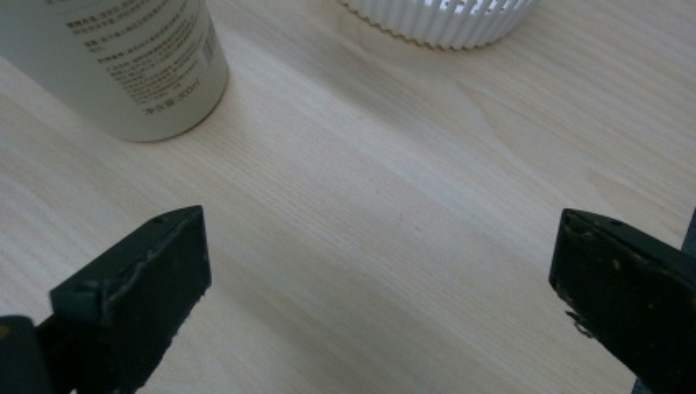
[INFO] real distance the bottle located at (123, 63) to the basket located at (444, 18) (m): 0.152
[INFO] real distance pixel (337, 294) to pixel (475, 174) (m): 0.096
[INFO] real distance pixel (412, 33) to pixel (119, 102) (m): 0.154
